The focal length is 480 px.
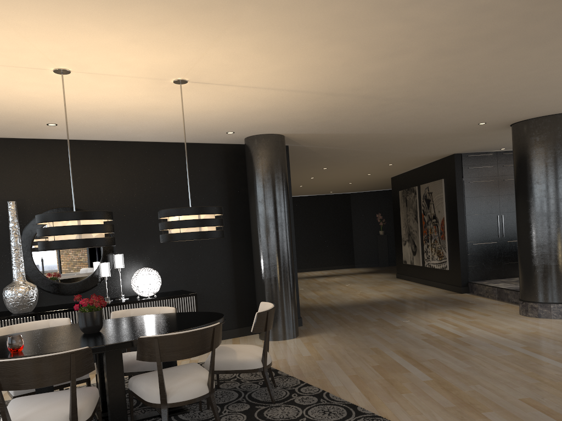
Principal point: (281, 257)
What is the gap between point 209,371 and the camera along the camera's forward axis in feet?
11.4

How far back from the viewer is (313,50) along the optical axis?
3545 millimetres

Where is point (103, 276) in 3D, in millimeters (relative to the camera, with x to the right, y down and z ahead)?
(-2087, 225, 5695)

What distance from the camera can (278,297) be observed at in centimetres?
642

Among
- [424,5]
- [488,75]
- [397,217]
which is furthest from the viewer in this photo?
[397,217]

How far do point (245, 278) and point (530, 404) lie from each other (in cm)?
414

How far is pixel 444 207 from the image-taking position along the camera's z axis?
32.6 feet

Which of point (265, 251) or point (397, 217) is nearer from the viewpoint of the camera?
point (265, 251)

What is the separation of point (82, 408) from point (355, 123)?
14.9 feet

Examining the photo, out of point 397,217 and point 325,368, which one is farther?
point 397,217

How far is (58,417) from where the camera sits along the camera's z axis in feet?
9.71

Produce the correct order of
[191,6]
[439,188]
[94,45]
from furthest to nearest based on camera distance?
[439,188] > [94,45] > [191,6]

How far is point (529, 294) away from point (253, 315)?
3.90 meters

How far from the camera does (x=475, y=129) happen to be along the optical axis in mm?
7071

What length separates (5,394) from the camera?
4870 mm

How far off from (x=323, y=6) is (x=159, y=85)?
176 cm

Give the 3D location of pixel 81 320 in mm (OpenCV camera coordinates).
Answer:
(-1486, 474, 3609)

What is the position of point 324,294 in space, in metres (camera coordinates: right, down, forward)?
(0.96, 0.85, 10.85)

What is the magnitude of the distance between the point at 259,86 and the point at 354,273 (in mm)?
11568

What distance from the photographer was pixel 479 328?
6322 mm

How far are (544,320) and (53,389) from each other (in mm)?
6025

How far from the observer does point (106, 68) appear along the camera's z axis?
3611mm

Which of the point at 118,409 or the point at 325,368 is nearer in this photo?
the point at 118,409
